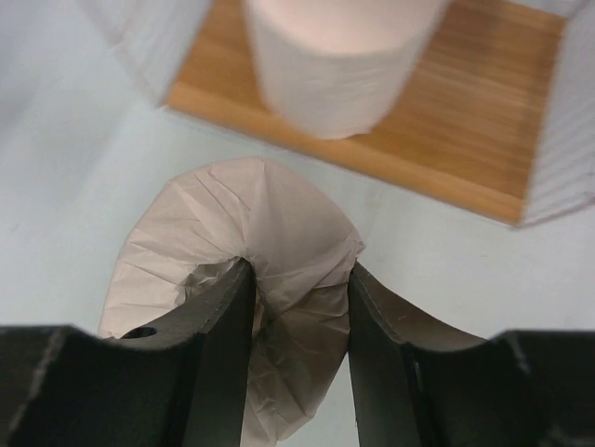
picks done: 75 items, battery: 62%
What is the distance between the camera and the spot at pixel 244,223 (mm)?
The scene depth at the spot at pixel 244,223 is 143 millimeters.
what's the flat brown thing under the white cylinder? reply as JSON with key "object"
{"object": "wooden-looking board"}
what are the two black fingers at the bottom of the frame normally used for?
They are used to grip and hold objects.
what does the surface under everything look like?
It's a plain, pale white or light grey surface.
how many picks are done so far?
75 items have been picked so far.
